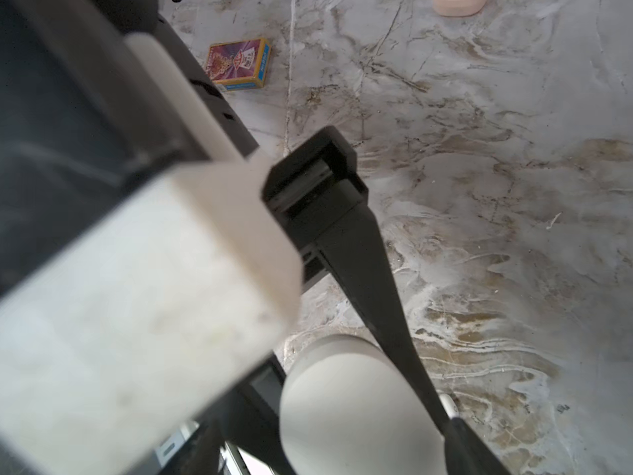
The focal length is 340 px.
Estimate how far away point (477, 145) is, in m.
0.336
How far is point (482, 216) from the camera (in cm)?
31.8
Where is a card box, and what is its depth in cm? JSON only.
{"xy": [239, 63], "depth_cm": 44.4}
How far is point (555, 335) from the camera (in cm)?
27.8
